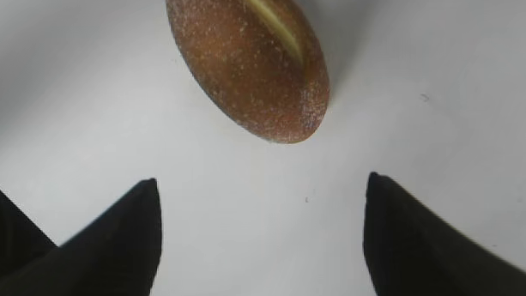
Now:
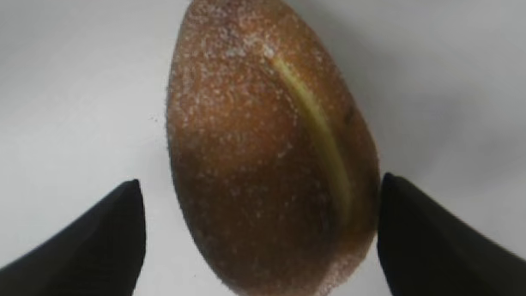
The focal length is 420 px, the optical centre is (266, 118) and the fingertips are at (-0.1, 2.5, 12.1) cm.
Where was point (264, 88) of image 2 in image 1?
out of view
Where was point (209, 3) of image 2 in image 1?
out of view
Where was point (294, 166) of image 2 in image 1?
[252, 33]
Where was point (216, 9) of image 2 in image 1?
out of view
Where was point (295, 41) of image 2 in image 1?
out of view
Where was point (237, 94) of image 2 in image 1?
[206, 5]
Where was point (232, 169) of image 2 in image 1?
[218, 46]
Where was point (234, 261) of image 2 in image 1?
[239, 100]
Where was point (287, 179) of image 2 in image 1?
[251, 42]
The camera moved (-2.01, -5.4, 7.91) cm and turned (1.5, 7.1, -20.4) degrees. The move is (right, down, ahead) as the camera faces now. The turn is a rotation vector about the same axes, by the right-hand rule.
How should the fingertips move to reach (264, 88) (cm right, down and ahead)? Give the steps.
In image 1: out of view, so can't triangulate
Depth: about 11.4 cm
Right of the camera = (x - centre x) * depth / focal length = (264 - 266) * 11.4 / 420 = -0.1 cm
Down from the camera = (y - centre y) * depth / focal length = (88 - 118) * 11.4 / 420 = -0.8 cm
Offset = (right, down, depth) - fingertips = (-0.1, -0.8, 11.4) - (-0.1, 2.5, 12.1) = (0.0, -3.3, -0.7) cm
Would closing now pinch that exact spot? no
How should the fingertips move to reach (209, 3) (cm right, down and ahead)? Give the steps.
In image 1: out of view, so can't triangulate
Depth: about 12.5 cm
Right of the camera = (x - centre x) * depth / focal length = (209 - 266) * 12.5 / 420 = -1.7 cm
Down from the camera = (y - centre y) * depth / focal length = (3 - 118) * 12.5 / 420 = -3.4 cm
Offset = (right, down, depth) - fingertips = (-1.7, -3.4, 12.5) - (-0.1, 2.5, 12.1) = (-1.6, -5.9, 0.4) cm
Would closing now pinch that exact spot? no
